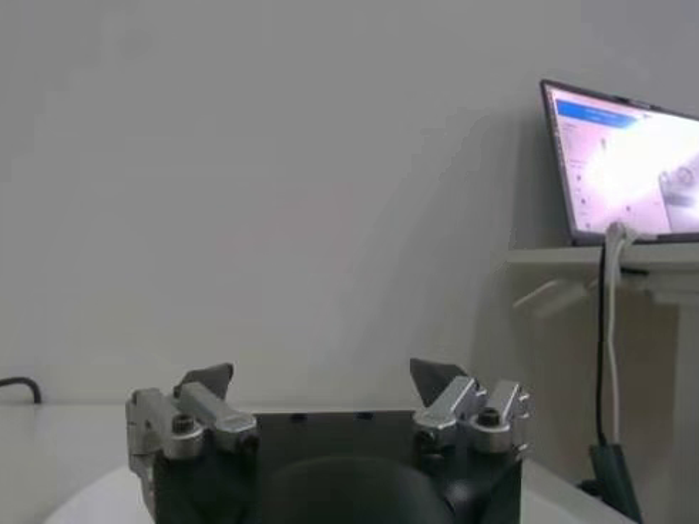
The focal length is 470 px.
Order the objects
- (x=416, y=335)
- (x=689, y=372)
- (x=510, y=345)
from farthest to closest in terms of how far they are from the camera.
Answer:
(x=510, y=345) > (x=416, y=335) > (x=689, y=372)

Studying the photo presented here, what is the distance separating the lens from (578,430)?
88.5cm

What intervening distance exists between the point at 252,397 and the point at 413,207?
370mm

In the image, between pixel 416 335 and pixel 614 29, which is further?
pixel 614 29

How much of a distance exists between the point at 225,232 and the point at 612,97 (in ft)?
2.274

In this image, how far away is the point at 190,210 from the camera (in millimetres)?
592

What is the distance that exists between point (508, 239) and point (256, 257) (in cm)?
43.6

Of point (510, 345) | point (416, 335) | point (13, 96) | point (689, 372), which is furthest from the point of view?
point (510, 345)

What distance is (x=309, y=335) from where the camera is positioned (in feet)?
2.189

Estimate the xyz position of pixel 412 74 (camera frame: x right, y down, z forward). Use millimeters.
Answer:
(94, -285, 728)

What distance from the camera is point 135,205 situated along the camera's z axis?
0.564 metres

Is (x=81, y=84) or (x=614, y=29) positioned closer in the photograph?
(x=81, y=84)

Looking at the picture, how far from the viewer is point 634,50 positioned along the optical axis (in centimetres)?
92.5

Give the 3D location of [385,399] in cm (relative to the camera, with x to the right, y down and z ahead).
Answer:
(5.3, 20.9, 71.9)

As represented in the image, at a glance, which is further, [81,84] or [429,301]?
[429,301]

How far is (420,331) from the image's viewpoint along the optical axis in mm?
747

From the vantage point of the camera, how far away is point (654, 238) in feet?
1.781

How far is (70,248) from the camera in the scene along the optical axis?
1.751 feet

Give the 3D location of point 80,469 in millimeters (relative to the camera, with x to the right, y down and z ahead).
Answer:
(-219, 169, 360)

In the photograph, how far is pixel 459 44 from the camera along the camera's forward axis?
2.502 feet

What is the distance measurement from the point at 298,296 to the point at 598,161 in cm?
51.1

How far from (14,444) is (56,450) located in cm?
3.9

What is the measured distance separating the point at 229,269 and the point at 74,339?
0.207 meters
